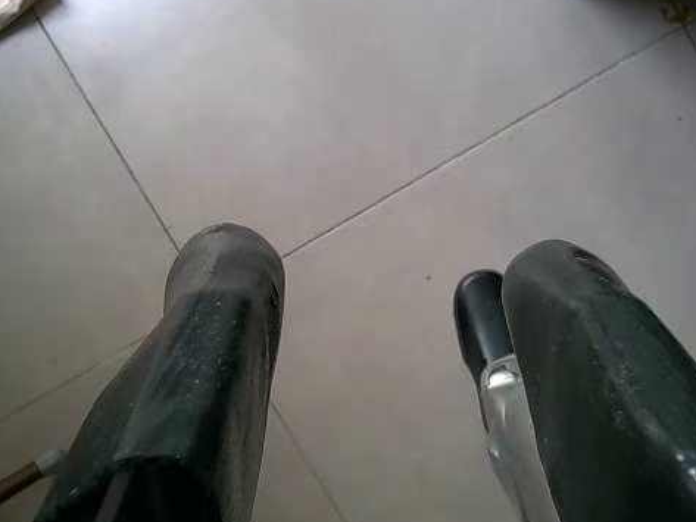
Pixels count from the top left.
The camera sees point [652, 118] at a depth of 61.7 centimeters.
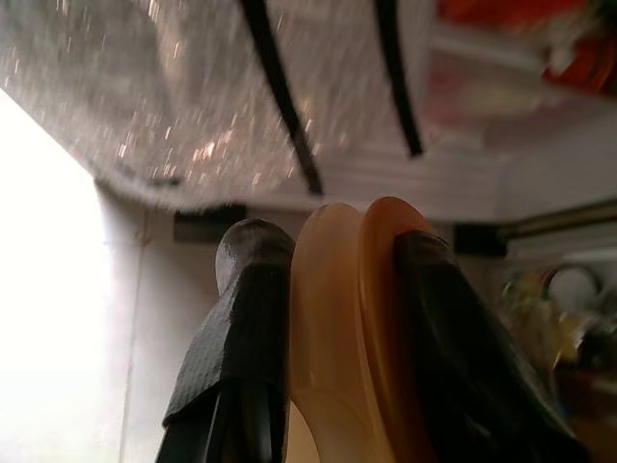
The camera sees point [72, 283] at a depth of 60.5 centimeters.
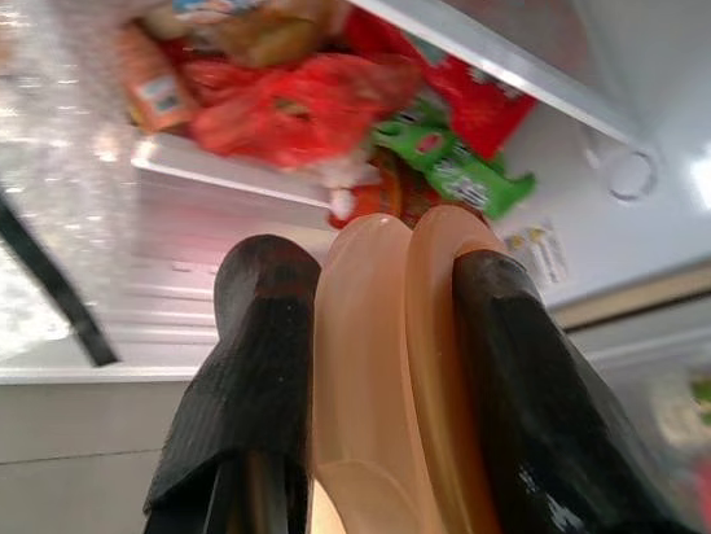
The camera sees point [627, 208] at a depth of 49.7 centimeters.
